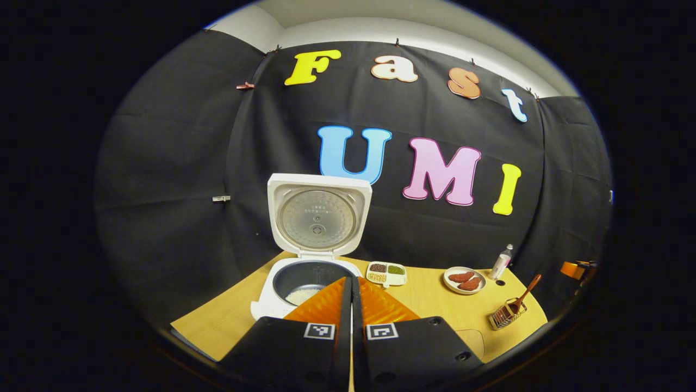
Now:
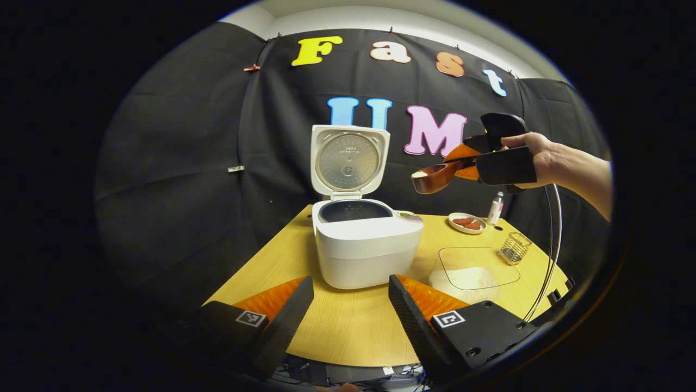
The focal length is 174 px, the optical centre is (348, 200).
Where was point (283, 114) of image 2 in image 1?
[271, 142]
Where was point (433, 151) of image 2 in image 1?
[437, 196]
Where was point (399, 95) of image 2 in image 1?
[402, 123]
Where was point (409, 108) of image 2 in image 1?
[412, 140]
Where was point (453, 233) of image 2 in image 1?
[444, 293]
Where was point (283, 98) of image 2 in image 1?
[273, 125]
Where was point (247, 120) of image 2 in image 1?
[235, 147]
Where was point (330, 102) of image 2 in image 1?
[321, 132]
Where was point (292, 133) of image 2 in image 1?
[280, 164]
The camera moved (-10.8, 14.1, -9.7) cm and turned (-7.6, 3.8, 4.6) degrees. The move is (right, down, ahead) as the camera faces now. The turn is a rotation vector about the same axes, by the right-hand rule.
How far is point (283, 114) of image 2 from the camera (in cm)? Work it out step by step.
Same point in image 1: (271, 142)
Lens distortion: too large to triangulate
Depth ≈ 79.2 cm
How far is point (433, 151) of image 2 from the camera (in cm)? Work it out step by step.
Same point in image 1: (437, 196)
Lens distortion: too large to triangulate
Depth ≈ 80.6 cm
